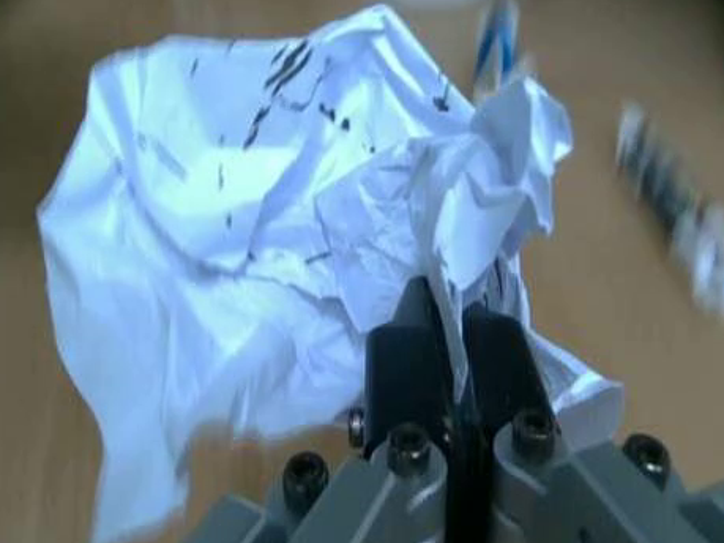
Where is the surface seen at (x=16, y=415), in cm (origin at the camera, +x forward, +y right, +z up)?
(37.4, -25.5, -8.0)

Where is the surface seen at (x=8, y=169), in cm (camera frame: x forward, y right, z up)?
(54.4, -37.2, 8.0)

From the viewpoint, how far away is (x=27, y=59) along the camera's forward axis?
0.681 meters

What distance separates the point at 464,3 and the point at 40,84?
0.641 meters

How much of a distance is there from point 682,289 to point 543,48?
412 mm

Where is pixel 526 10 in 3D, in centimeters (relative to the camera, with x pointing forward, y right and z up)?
(87.7, 28.5, 33.8)

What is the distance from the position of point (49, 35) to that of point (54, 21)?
0.120 ft

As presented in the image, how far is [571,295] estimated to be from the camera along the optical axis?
47.6 cm

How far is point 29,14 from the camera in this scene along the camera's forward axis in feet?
2.486

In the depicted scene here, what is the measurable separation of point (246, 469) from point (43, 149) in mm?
416

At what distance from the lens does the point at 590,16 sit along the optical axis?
876mm

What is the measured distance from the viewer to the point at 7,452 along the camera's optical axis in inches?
14.03

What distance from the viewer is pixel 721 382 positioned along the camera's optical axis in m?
0.423

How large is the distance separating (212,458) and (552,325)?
30.3 cm

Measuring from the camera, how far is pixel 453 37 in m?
0.795

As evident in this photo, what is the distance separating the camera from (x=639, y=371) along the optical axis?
425 mm

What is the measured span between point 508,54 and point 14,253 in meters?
0.570

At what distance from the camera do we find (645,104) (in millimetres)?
707
